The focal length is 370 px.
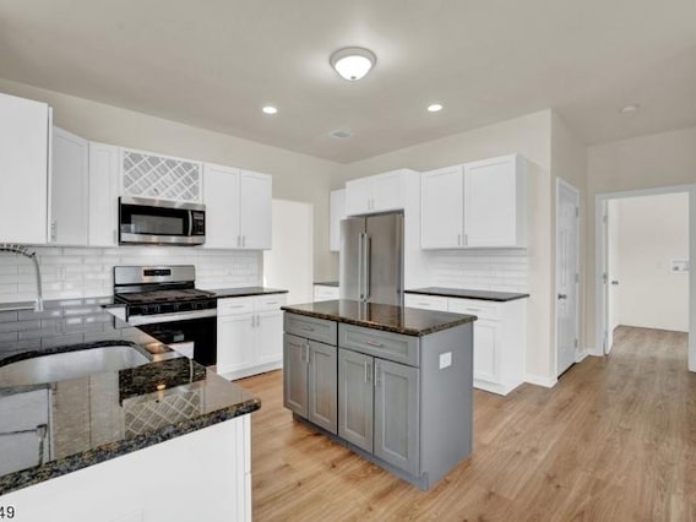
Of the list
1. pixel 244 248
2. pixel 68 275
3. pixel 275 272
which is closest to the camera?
pixel 68 275

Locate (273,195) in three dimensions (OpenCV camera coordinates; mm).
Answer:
(-996, -878, 4945)

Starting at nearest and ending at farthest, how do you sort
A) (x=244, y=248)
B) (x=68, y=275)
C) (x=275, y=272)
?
(x=68, y=275), (x=244, y=248), (x=275, y=272)

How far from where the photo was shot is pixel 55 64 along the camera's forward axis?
280 cm

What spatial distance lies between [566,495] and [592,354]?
11.7ft

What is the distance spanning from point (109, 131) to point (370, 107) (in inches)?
101

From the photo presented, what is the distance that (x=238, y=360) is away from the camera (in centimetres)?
380

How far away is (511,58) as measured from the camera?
277 cm

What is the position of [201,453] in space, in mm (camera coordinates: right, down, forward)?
(-371, 487, 930)

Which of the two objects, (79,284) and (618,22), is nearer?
(618,22)

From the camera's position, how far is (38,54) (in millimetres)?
2665

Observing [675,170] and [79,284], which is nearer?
[79,284]

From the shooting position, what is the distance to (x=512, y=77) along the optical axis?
308 centimetres

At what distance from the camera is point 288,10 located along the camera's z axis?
7.28ft

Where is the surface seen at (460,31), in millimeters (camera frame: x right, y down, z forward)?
(729, -1498, 2433)

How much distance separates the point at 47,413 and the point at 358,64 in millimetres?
2614

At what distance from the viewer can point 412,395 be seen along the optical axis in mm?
2043

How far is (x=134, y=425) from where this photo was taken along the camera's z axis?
83cm

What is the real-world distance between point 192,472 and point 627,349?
20.3 ft

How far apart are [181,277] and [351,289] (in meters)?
2.01

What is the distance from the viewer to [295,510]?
1914 millimetres

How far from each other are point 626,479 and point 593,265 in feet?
11.2

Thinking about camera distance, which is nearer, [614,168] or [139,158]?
[139,158]
